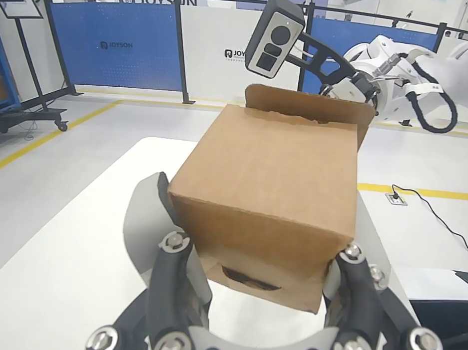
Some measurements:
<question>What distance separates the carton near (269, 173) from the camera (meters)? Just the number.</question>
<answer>0.10</answer>
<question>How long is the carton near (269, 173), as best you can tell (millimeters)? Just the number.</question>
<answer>114</answer>
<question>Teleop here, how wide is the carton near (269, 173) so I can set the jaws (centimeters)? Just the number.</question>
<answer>8</answer>
